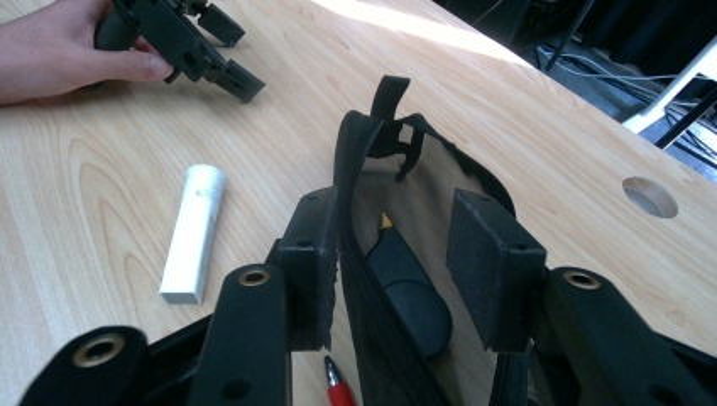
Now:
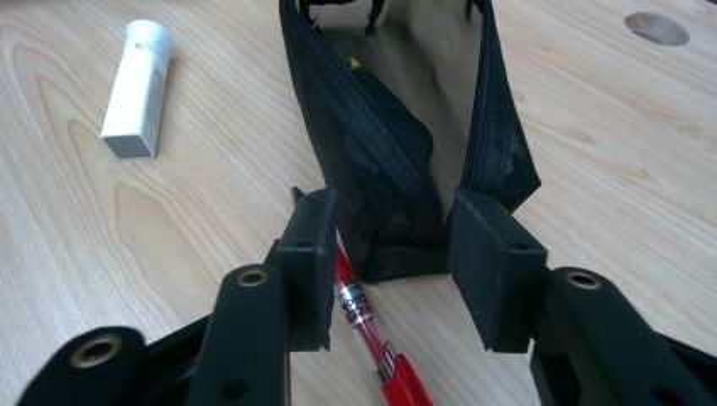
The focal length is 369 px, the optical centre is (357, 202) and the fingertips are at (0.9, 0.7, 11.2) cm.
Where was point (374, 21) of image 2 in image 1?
[406, 172]
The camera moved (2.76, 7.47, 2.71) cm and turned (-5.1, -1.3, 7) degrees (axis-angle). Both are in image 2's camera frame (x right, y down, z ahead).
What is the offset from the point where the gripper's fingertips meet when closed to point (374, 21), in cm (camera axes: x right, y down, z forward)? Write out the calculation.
Match in image 1: (406, 172)
Lens distortion: small
With the camera's turn undone = (406, 172) rotated by (5.1, 1.3, -7) degrees = (409, 132)
Parallax in y = 132 - 21 = 111 px
Pixels from centre = 132 - 202 = -70 px
Depth = (focal length * move down - pixels from centre * move ahead) / parallax = (369 * 7.47 - (-70) * 2.71) / 111 = (2756.43 - (-189.7)) / 111 = 2946.13 / 111 = 26.5 cm
Right of the camera ~ 1.2 cm
Down from the camera ~ -13.2 cm
From the fingertips = (right, down, depth) - fingertips = (1.2, -13.2, 26.5) - (0.9, 0.7, 11.2) = (0.3, -13.9, 15.3) cm
Between the fingers? no
